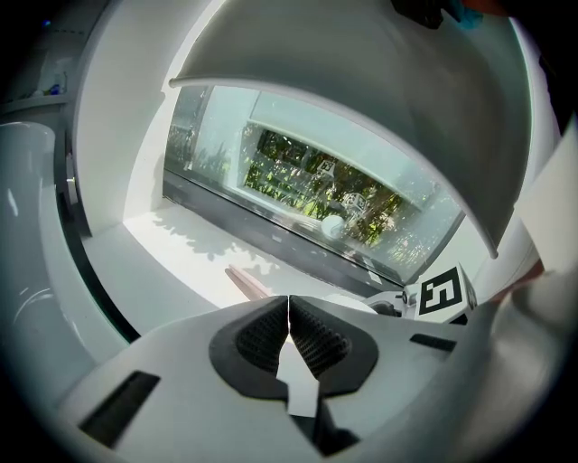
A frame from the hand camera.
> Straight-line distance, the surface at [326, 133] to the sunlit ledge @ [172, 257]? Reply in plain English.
I get 21.8 inches.
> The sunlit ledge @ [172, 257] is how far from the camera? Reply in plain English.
Around 8.7 inches.
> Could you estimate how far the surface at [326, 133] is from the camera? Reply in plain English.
Roughly 15.6 inches from the viewpoint.
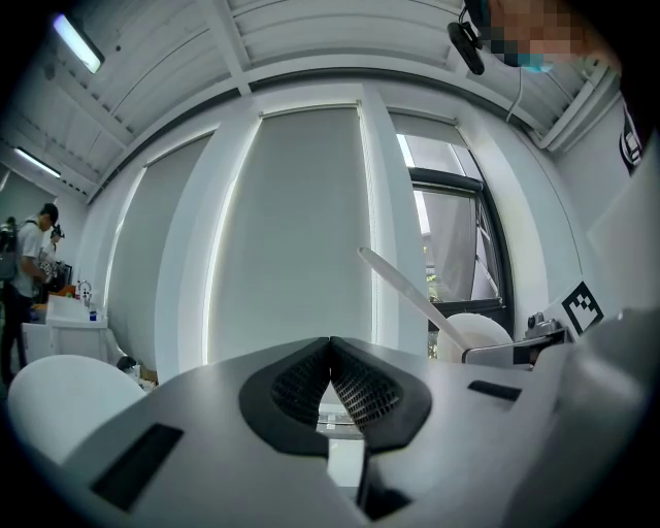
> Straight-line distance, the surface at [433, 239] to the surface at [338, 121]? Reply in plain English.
I get 44.0 inches.
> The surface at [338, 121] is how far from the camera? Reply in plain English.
Around 34.7 inches.
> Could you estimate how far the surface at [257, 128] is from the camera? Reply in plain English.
Roughly 36.8 inches from the viewpoint.
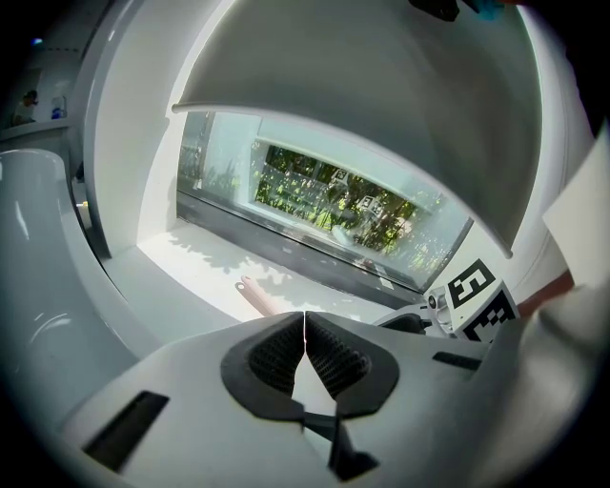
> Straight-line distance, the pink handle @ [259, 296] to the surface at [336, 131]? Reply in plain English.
I get 12.5 inches.
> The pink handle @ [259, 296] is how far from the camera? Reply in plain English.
Around 11.0 inches.
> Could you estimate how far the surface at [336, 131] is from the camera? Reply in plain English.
Roughly 6.4 inches from the viewpoint.
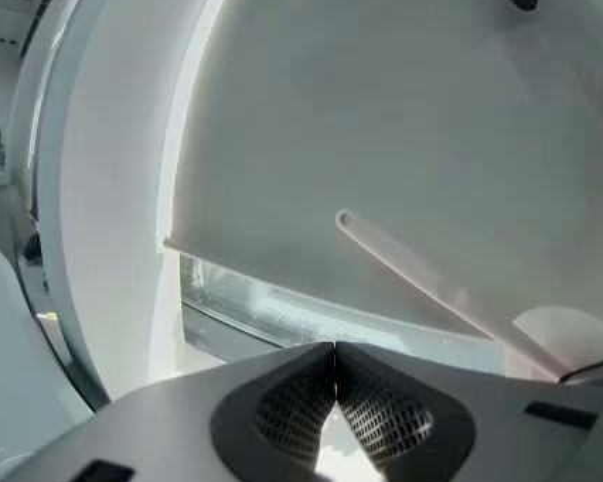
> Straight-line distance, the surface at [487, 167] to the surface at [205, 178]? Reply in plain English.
I get 14.3 inches.
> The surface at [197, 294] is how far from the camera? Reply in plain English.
Around 26.6 inches.
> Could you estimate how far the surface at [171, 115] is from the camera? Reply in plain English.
Roughly 11.8 inches from the viewpoint.
